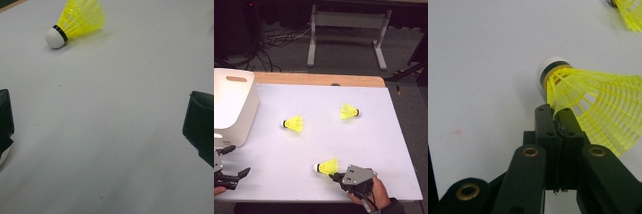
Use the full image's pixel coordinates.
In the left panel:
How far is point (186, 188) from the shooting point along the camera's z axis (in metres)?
0.129

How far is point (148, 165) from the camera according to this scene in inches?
5.51

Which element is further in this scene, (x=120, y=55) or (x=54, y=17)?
(x=54, y=17)

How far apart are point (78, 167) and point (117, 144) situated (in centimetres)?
3.5

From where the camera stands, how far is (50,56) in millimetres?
251

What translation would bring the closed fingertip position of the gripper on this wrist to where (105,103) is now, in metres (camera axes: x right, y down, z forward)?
(0.001, -0.006, 0.073)

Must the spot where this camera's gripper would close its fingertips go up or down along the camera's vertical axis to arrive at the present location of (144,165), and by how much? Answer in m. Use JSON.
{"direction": "down", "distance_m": 0.039}

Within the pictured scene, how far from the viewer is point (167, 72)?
210 millimetres

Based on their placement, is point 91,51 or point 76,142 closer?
point 76,142

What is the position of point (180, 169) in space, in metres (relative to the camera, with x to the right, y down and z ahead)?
(0.049, 0.042, 0.138)

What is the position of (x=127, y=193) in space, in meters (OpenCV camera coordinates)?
(0.013, 0.056, 0.127)

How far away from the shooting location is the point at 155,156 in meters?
0.145

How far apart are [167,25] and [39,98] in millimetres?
205

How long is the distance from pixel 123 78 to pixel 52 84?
7.8 cm

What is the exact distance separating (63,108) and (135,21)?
0.634ft

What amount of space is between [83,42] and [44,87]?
0.328 feet

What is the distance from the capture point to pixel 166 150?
0.485 feet

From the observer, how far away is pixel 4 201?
12.5cm

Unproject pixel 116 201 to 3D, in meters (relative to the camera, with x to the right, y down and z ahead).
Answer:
(0.006, 0.060, 0.124)

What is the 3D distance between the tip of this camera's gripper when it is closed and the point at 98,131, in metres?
0.054

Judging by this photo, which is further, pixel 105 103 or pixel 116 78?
pixel 116 78

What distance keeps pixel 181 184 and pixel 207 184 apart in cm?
1.6

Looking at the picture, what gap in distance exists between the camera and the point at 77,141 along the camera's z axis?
0.157 m

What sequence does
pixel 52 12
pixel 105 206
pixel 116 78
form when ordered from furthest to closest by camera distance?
pixel 52 12 > pixel 116 78 > pixel 105 206

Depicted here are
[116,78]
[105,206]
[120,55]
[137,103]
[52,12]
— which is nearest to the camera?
[105,206]

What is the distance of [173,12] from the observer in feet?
1.011

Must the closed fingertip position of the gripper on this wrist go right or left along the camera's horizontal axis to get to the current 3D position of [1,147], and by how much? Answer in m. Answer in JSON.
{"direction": "left", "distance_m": 0.043}
